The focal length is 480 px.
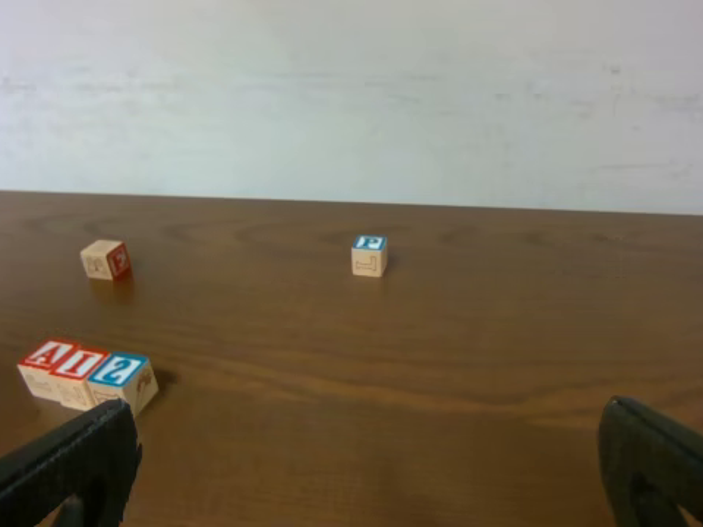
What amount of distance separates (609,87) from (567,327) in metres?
0.315

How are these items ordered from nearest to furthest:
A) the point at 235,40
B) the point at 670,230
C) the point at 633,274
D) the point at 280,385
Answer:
the point at 280,385, the point at 633,274, the point at 670,230, the point at 235,40

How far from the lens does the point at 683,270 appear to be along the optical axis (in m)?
0.458

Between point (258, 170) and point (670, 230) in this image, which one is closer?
point (670, 230)

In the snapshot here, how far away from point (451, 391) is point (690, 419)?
0.154 m

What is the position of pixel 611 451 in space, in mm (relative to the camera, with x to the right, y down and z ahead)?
(50, 36, 90)

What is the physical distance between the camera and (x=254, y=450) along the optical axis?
0.298 meters

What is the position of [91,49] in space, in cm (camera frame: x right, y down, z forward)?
(-35.0, -28.9, 64.0)

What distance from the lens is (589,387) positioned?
0.332m

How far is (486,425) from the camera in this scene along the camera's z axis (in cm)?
30.8

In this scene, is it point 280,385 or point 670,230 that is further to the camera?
point 670,230

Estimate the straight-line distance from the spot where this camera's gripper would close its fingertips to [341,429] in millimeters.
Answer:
228

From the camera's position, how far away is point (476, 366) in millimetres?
356

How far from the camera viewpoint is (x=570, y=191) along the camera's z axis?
59.8 cm

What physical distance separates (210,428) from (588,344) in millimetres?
289

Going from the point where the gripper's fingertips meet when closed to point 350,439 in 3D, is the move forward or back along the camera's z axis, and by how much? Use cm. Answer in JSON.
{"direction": "forward", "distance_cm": 20.7}

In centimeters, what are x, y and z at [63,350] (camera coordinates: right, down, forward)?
(-20.7, 6.3, 34.4)

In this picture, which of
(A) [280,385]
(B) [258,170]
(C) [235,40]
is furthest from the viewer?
(B) [258,170]

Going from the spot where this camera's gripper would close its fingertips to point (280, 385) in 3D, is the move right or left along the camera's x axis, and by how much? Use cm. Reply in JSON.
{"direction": "left", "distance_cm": 5.3}

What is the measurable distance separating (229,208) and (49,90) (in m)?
0.326

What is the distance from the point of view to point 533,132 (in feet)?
1.883

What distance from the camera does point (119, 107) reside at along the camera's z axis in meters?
0.672

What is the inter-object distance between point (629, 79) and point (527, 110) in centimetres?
11.1

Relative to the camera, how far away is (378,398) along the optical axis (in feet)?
1.089

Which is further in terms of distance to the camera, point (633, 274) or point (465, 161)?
point (465, 161)

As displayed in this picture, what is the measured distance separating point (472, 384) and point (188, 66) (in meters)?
0.539

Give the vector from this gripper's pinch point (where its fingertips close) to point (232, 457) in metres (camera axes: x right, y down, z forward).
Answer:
(-0.075, 0.086, 0.200)
